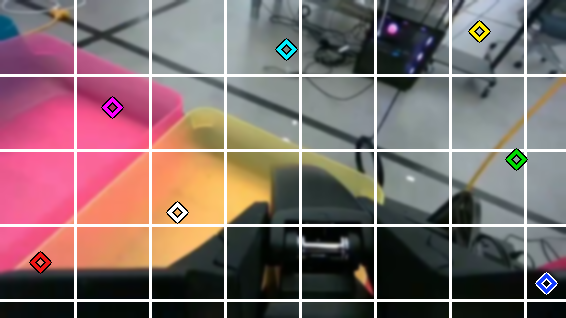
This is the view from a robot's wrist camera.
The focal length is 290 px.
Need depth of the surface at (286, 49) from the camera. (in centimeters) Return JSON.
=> {"answer_cm": 243.1}
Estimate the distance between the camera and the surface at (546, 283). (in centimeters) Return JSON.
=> {"answer_cm": 3.6}
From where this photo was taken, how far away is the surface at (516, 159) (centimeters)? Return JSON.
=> {"answer_cm": 199.1}
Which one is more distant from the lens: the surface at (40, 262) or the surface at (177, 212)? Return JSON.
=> {"answer": "surface at (177, 212)"}
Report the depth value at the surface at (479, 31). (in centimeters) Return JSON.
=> {"answer_cm": 291.7}
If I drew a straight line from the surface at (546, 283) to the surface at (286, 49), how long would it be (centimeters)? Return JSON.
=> {"answer_cm": 258.1}
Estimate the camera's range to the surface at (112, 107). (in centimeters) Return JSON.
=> {"answer_cm": 33.0}
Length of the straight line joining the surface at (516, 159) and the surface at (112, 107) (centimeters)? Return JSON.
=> {"answer_cm": 247.9}
